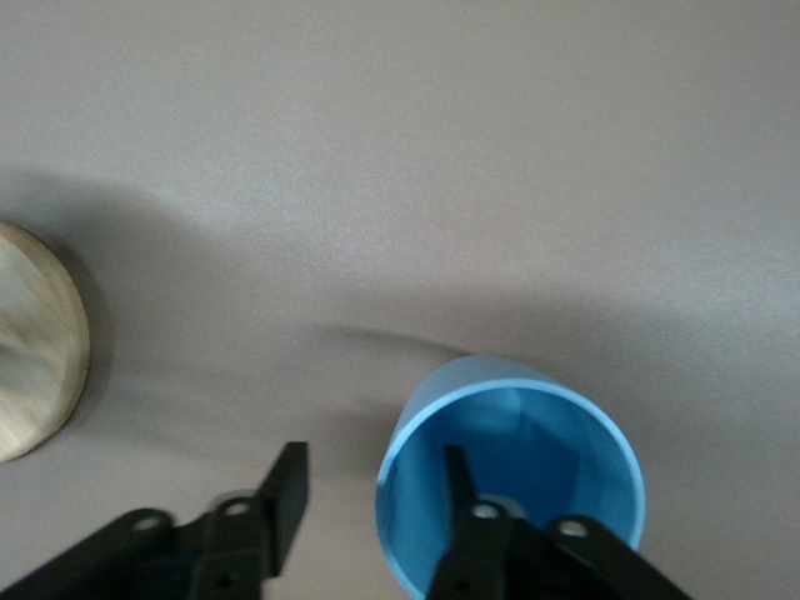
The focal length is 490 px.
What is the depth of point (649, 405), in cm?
24.3
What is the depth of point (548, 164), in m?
0.24
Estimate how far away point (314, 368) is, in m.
0.25
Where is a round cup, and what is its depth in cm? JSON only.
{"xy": [543, 449], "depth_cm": 21.5}
